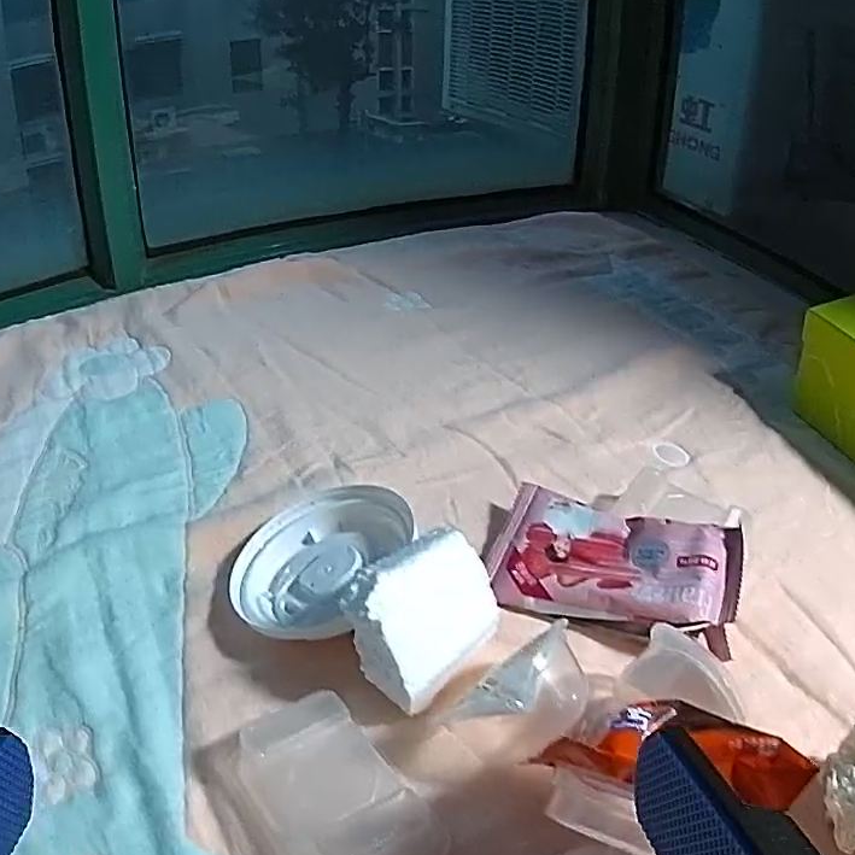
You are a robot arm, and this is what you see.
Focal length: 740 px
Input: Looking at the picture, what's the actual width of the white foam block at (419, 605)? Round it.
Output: Approx. 7 cm
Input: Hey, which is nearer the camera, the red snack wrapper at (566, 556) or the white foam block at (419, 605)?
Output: The white foam block
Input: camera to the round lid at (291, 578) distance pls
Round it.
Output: Approx. 37 cm
